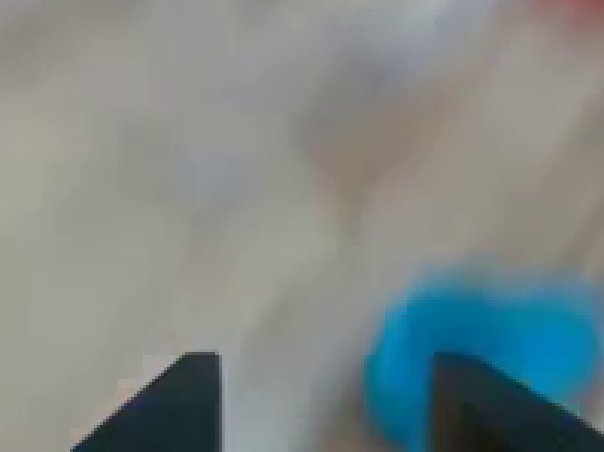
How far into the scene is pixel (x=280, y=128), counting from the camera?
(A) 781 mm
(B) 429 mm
B
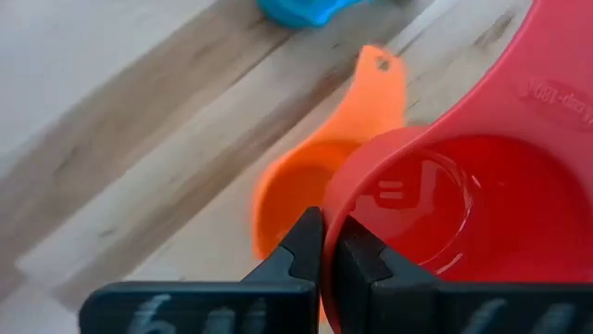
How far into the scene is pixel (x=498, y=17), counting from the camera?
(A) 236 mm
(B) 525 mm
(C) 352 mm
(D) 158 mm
A
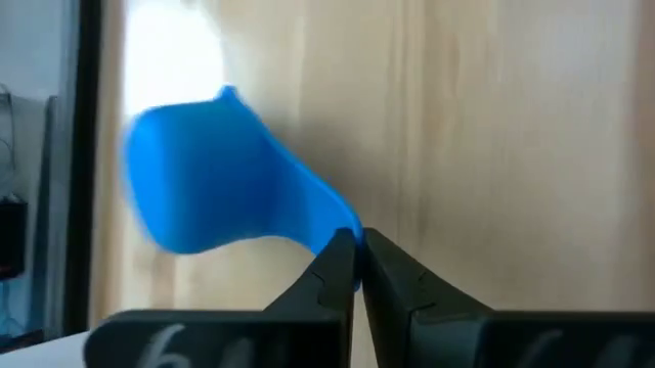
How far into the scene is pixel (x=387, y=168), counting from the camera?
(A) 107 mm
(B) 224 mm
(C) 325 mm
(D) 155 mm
D
